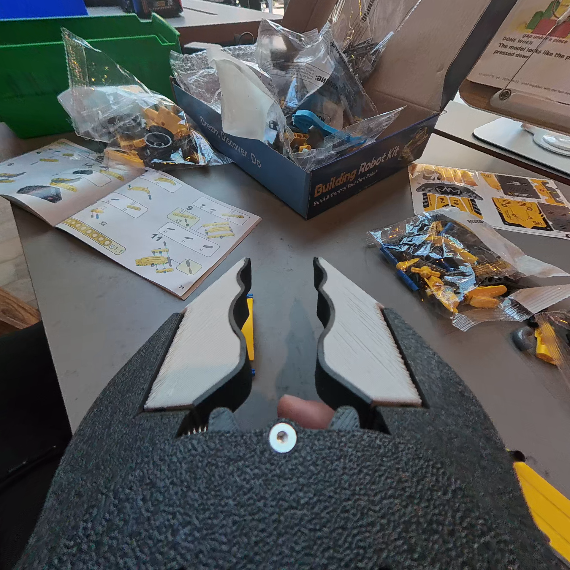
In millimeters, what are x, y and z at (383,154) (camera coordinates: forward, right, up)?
(278, 115, 152)

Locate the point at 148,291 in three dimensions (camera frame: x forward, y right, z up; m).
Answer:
(0.212, -0.120, -0.006)

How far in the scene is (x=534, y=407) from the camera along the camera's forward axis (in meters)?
0.161

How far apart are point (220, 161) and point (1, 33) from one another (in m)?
0.466

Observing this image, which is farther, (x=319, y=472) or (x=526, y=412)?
(x=526, y=412)

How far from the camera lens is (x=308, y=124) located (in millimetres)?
307

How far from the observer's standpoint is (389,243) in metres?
0.238

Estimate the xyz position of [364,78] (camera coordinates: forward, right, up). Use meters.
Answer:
(0.359, 0.119, 0.310)

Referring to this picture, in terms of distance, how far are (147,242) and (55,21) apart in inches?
20.28

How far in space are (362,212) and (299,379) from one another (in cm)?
20.7

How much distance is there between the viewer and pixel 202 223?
0.264 m

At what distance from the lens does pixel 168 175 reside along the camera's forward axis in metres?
0.303

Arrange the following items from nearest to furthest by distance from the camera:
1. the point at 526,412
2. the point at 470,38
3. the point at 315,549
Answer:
the point at 315,549 → the point at 526,412 → the point at 470,38

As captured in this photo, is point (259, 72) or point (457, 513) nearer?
point (457, 513)

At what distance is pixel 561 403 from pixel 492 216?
206 mm

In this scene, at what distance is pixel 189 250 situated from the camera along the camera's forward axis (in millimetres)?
240

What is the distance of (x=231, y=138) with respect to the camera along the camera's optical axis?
1.000 feet

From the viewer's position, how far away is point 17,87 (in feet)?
1.066

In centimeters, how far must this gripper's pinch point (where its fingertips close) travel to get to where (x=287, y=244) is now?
10.1

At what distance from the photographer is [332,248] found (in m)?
0.248

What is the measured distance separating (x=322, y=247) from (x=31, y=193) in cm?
31.3

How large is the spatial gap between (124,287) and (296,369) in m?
0.168

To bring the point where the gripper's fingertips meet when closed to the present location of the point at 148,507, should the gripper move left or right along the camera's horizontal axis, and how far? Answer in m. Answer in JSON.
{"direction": "left", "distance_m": 0.024}

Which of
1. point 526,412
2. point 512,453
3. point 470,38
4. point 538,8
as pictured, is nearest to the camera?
point 512,453

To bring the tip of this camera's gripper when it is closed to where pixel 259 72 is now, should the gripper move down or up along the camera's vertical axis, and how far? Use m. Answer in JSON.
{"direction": "up", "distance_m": 0.166}

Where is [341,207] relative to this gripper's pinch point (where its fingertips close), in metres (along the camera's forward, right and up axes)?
(0.134, 0.068, 0.078)

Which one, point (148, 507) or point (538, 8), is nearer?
point (148, 507)
